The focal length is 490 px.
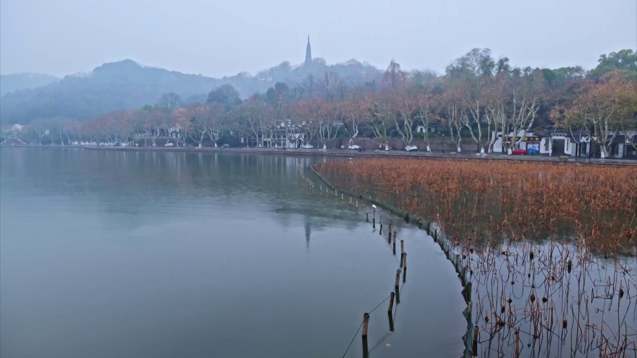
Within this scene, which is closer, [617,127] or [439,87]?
[617,127]

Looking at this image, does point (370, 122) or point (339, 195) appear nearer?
point (339, 195)

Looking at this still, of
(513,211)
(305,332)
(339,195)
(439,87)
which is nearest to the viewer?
(305,332)

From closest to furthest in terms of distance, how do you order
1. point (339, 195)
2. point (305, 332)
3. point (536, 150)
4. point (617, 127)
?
point (305, 332) < point (339, 195) < point (617, 127) < point (536, 150)

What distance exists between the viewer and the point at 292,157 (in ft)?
168

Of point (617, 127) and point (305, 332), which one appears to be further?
point (617, 127)

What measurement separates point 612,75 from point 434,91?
1805 cm

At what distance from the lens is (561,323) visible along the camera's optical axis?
7.47 meters

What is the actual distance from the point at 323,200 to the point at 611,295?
12814 mm

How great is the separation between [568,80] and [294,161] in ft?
89.2

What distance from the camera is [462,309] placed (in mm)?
8359

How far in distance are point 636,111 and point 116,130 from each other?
71.9m

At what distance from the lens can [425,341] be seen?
7.31 meters

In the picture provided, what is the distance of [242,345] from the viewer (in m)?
7.28

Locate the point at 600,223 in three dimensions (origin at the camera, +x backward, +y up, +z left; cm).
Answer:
(-1377, -128, -801)

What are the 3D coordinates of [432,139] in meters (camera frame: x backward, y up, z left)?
(-52.03, 4.19, -12.19)

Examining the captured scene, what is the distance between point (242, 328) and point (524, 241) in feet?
20.5

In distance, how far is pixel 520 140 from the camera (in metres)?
41.2

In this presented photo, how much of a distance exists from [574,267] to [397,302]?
424 centimetres

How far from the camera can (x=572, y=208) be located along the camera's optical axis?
1450cm

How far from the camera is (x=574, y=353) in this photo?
6.64 metres

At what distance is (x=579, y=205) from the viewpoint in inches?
612

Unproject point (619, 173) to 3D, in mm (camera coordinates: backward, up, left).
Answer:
(-21953, 259, -13624)
